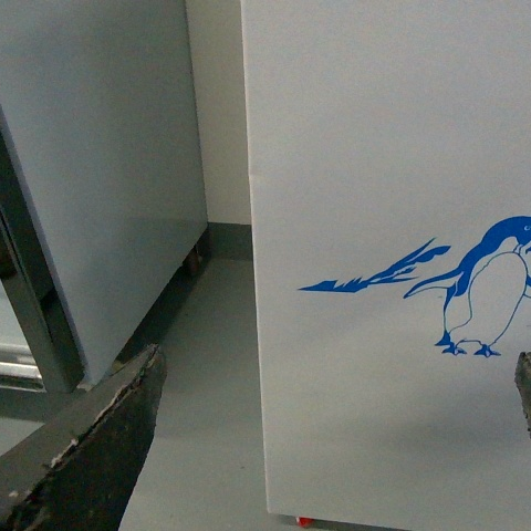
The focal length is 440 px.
distance from fingertips to the penguin at pixel 495,287?
roughly 0.263 m

